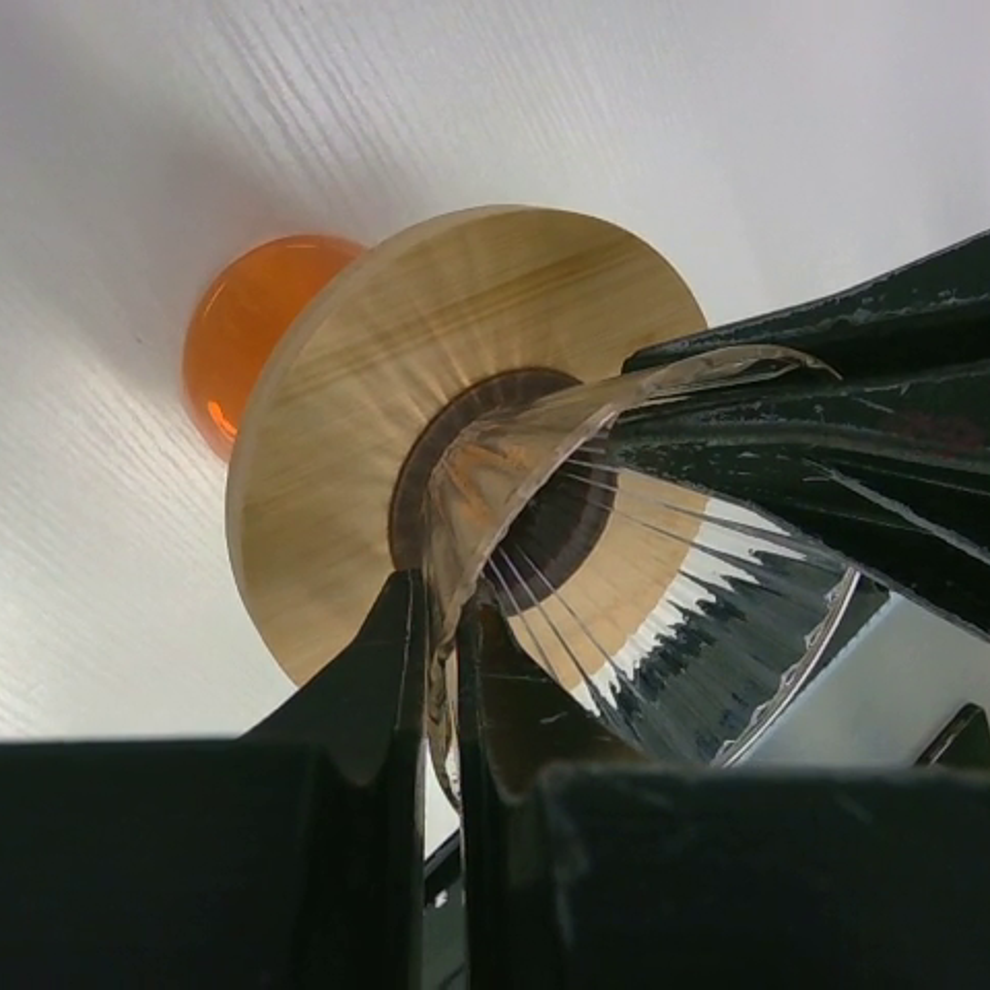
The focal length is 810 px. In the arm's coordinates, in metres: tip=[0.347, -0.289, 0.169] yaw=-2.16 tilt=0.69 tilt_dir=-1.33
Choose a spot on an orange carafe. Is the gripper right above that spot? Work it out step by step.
Orange carafe: at (265, 289)
Spot straight below the gripper: (401, 562)
Gap right in the image ≈ 0.015 m, after correcting for the viewing angle (in raw pixels, the point is left of the landing spot)
Gap up in the image ≈ 0.037 m
Image right, in the arm's axes = (cos(yaw), sin(yaw)) = (cos(-2.16), sin(-2.16)) = (-0.556, -0.831)
Image up, in the arm's axes = (-sin(yaw), cos(yaw)) = (0.831, -0.556)
Move = gap right × image right + gap up × image up = 0.015 × (-0.556, -0.831) + 0.037 × (0.831, -0.556) = (0.022, -0.033) m
Target = tip + move = (0.347, -0.289) + (0.022, -0.033) = (0.369, -0.322) m
Length of the move = √(0.022² + (-0.033)²) = 0.040 m
Lined up (within 0.02 m)? 0.040 ≥ 0.02, so no
